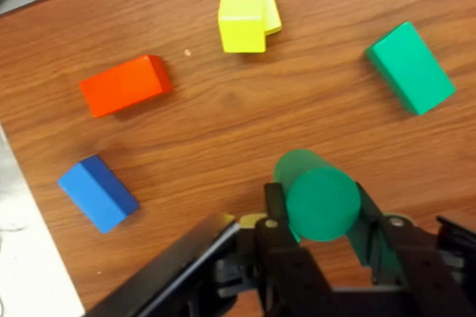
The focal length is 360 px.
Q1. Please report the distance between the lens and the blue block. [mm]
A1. 293mm

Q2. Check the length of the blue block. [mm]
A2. 58mm

